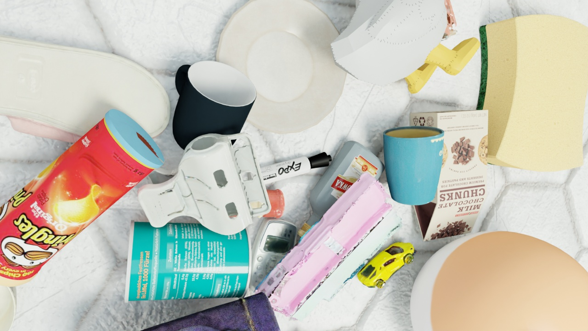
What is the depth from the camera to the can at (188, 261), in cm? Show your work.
Opposite edges: (127, 261), (251, 261)
Actual size across the line of sight ≈ 16.0 cm
Apparent size = 251 - 127 = 124 px
Focal length ≈ 420 px
Distance = focal length * actual size / apparent size = 420 * 16.0 / 124 = 54.2 cm
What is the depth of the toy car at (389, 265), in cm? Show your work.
Opposite edges: (363, 284), (411, 243)
Actual size across the line of sight ≈ 10.1 cm
Apparent size = sqrt((411 - 363)^2 + (284 - 243)^2) = 63 px
Distance = focal length * actual size / apparent size = 420 * 10.1 / 63 = 67.3 cm
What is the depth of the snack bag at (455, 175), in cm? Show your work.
Opposite edges: (446, 111), (452, 236)
Actual size across the line of sight ≈ 20.3 cm
Apparent size = sqrt((452 - 446)^2 + (236 - 111)^2) = 125 px
Distance = focal length * actual size / apparent size = 420 * 20.3 / 125 = 68.2 cm
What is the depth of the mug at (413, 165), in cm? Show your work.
Opposite edges: (413, 126), (413, 205)
Actual size across the line of sight ≈ 11.9 cm
Apparent size = 205 - 126 = 79 px
Distance = focal length * actual size / apparent size = 420 * 11.9 / 79 = 63.3 cm
